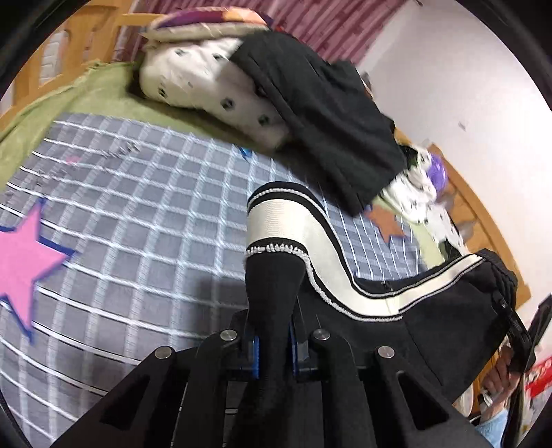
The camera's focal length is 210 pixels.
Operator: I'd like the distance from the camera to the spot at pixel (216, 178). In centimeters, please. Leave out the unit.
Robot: 32.4
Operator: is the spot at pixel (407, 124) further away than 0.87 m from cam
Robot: yep
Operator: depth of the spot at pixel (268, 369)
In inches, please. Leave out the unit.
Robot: 3.0
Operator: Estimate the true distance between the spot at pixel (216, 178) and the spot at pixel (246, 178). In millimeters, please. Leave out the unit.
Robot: 57
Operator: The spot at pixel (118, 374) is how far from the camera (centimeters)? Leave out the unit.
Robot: 11.8
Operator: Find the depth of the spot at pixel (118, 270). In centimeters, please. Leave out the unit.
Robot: 17.4
